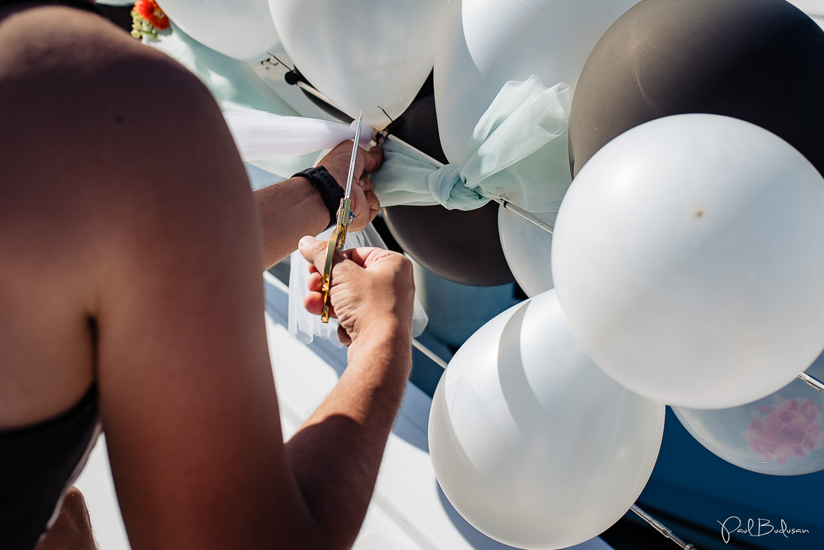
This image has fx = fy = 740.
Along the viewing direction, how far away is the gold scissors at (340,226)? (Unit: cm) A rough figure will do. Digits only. 68
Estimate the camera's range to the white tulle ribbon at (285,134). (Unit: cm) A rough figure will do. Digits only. 94
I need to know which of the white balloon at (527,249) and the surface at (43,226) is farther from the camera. white balloon at (527,249)
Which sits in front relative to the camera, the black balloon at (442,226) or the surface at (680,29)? surface at (680,29)
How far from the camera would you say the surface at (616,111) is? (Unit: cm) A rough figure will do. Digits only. 66
